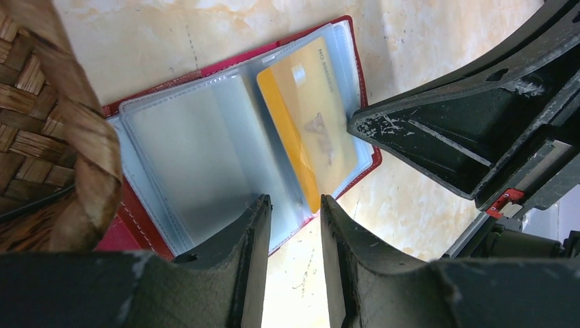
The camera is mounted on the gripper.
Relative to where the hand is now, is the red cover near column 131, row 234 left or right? Going by the photo, left.
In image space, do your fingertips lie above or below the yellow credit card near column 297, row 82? In the image, the fingertips are below the yellow credit card near column 297, row 82.
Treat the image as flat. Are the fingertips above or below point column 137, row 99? The fingertips appear below point column 137, row 99 in the image.
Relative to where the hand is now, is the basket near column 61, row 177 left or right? Going by the photo, left.
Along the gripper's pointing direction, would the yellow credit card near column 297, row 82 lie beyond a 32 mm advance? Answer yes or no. Yes
